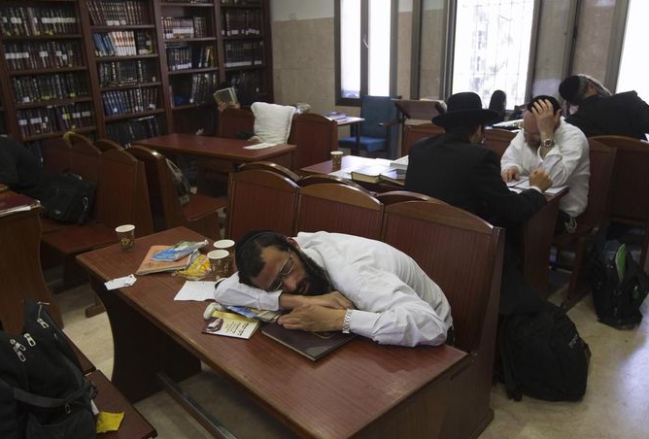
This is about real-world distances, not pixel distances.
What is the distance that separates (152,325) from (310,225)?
834 mm

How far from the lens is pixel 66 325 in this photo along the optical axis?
2813 mm

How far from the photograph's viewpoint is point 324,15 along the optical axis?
6.10 metres

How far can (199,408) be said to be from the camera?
1.88m

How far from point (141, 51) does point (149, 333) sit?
158 inches

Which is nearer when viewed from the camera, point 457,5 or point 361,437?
point 361,437

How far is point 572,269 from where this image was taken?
113 inches

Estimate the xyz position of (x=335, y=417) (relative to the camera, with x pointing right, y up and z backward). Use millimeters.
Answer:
(22, -390, -1010)

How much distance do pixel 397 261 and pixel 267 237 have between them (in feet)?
1.22

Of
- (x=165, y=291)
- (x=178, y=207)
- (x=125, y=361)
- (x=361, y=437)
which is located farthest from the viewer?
(x=178, y=207)

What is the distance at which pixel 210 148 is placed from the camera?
391cm

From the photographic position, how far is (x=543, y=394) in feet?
6.82

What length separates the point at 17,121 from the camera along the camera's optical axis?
445 centimetres

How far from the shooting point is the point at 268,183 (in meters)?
2.22

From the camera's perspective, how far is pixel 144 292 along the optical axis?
1583 mm

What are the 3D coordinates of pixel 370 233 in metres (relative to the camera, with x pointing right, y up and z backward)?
(0.17, -0.05, -1.84)

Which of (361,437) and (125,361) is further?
(125,361)

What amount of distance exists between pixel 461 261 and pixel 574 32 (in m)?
3.71

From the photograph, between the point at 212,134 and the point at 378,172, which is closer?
the point at 378,172

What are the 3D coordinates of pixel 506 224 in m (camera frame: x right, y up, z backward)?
(0.84, -0.02, -2.34)

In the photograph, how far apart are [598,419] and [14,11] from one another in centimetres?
509

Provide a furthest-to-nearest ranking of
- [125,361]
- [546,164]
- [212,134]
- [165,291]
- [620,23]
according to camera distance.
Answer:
[212,134] > [620,23] > [546,164] > [125,361] > [165,291]

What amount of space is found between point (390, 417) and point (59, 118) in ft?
15.6
